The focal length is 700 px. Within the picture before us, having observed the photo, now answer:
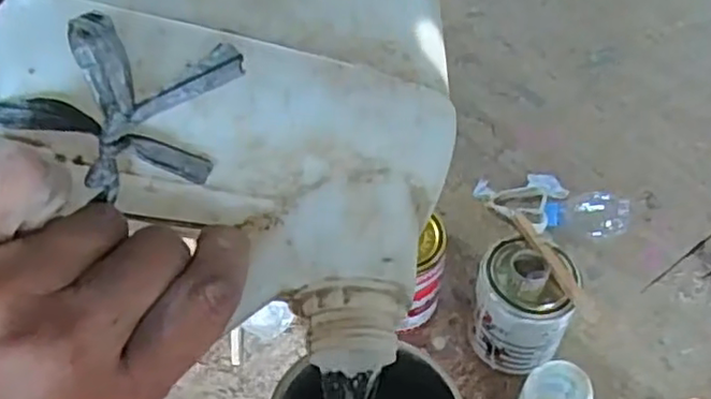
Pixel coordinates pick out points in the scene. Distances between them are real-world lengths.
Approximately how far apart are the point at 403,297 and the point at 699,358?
2.253 feet

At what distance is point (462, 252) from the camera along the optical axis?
36.46 inches

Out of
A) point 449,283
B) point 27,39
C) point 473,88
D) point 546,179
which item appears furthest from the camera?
point 473,88

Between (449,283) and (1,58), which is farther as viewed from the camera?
(449,283)

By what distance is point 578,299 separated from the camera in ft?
2.379

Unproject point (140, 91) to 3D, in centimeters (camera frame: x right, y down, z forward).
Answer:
(-6.9, -3.5, 22.8)

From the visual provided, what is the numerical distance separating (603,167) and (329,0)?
826mm

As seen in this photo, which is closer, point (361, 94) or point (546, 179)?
point (361, 94)

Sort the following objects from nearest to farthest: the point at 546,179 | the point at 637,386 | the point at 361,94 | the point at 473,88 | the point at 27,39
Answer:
1. the point at 27,39
2. the point at 361,94
3. the point at 637,386
4. the point at 546,179
5. the point at 473,88

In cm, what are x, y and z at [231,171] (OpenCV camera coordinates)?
(-4.5, -1.0, 25.5)

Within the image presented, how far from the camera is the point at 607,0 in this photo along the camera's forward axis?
130.0 cm

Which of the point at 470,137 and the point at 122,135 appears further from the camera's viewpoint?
the point at 470,137

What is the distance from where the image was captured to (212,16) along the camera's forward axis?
0.251 m

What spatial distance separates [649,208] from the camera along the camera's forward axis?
970 mm

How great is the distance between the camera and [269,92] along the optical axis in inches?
9.68

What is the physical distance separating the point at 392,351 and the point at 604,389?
60.5 cm

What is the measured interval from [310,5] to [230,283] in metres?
0.114

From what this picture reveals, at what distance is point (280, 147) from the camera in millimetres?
253

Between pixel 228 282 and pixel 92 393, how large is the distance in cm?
5.5

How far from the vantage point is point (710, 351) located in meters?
0.828

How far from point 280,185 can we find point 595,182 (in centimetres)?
83.5

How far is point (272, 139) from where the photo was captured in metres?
0.251

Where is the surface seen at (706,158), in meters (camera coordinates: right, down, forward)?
(0.517, -0.061, 1.022)
